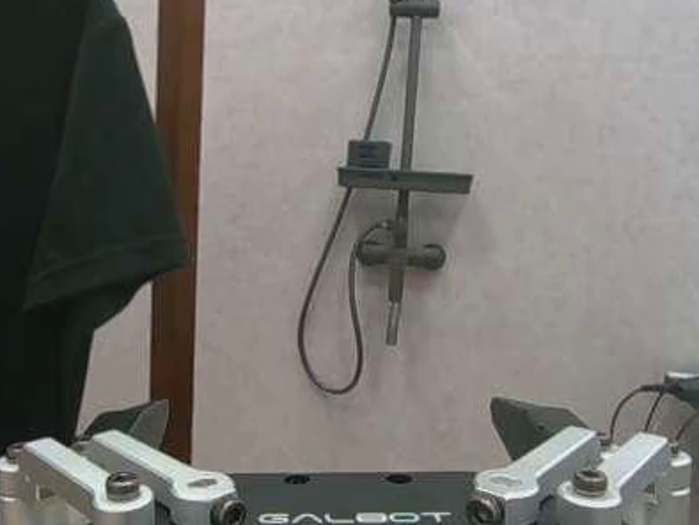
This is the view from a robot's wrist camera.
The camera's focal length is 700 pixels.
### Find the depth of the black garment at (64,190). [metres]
0.42

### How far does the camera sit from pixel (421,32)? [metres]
1.56

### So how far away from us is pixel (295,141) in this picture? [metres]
1.61

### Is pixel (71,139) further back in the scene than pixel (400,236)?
No.

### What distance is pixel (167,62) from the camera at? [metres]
0.74

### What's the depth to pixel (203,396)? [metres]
1.69

